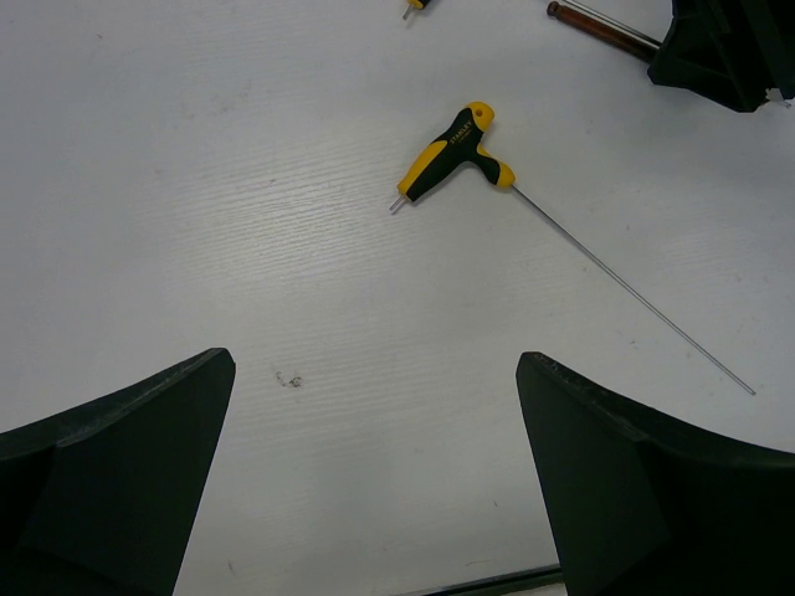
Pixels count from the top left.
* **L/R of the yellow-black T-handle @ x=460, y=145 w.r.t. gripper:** right
